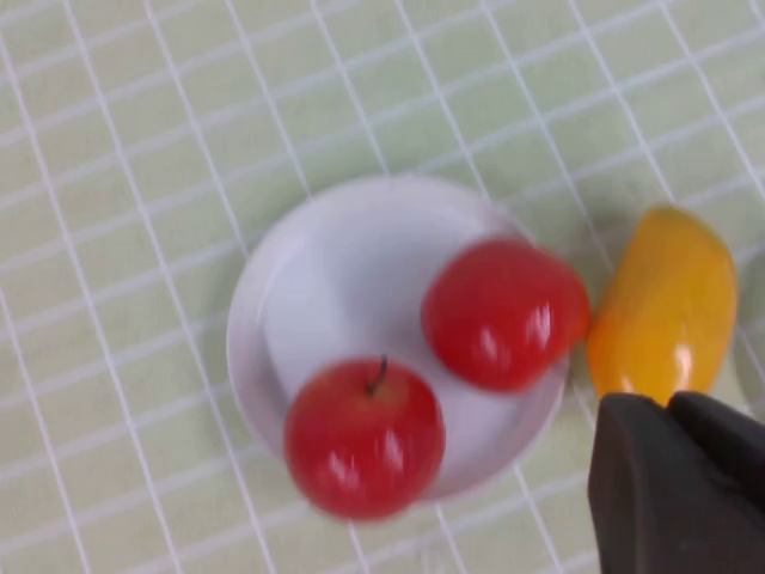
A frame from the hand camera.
What does the apple @ 365,437 measure across?
a) 75 millimetres
b) 35 millimetres
Answer: a
Find the distance between the apple @ 365,437 and the camera.
a) 195 millimetres
b) 118 millimetres
c) 324 millimetres
Answer: c
Length of the straight line joining the apple @ 365,437 and the white plate @ 330,289?
a) 209 millimetres
b) 666 millimetres
c) 373 millimetres
d) 117 millimetres
Answer: d
